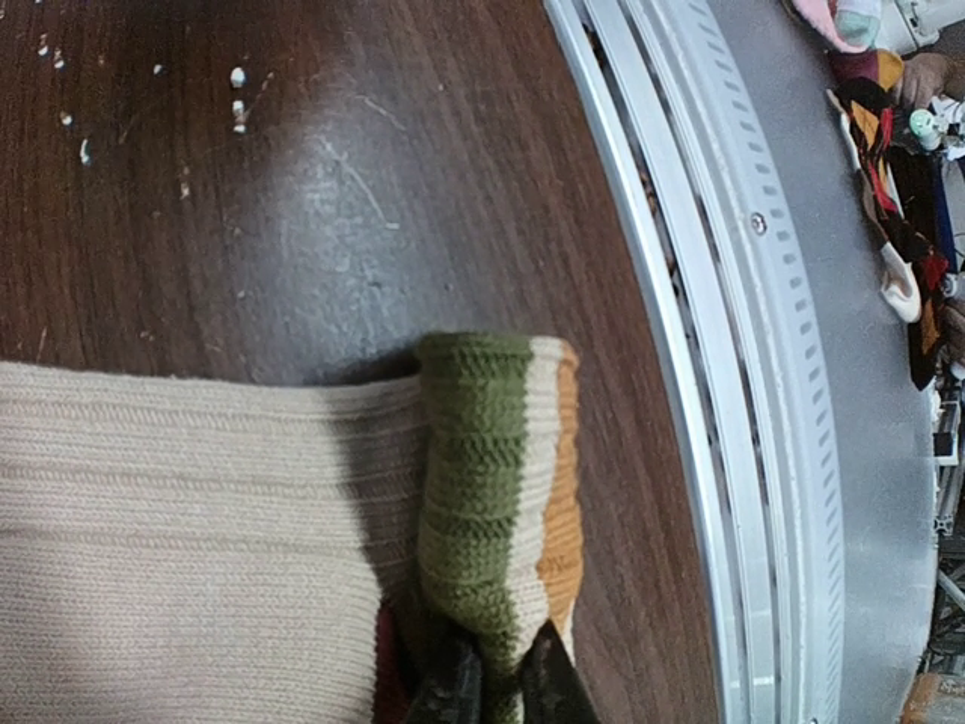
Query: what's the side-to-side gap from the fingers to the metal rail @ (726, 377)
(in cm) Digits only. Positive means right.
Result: 8.0
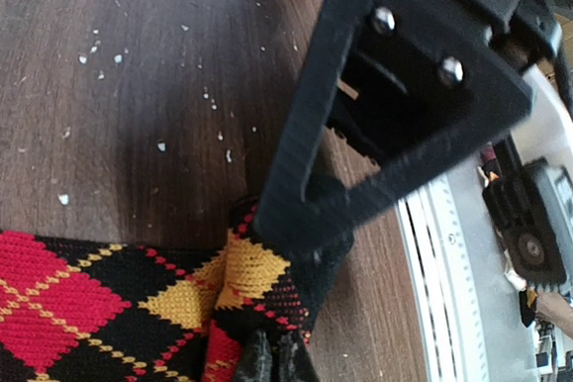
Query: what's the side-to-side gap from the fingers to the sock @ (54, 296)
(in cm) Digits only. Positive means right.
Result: -5.8
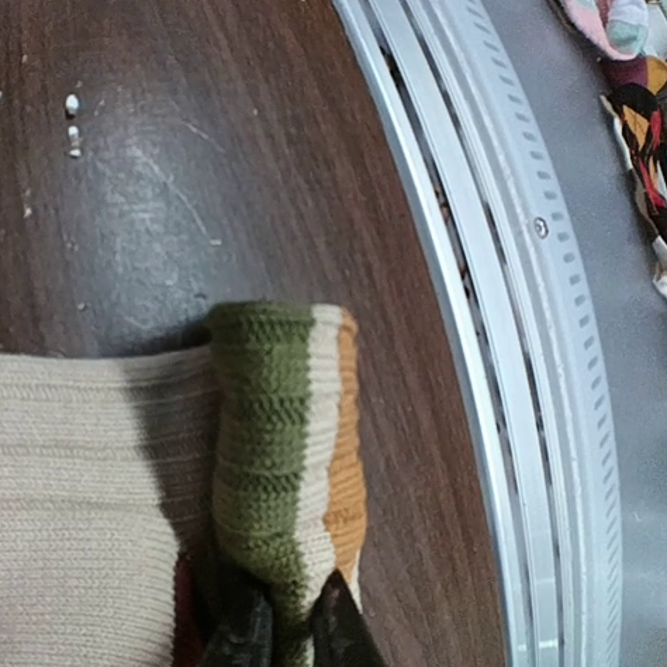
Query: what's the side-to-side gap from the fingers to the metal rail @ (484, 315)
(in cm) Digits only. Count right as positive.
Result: 7.1
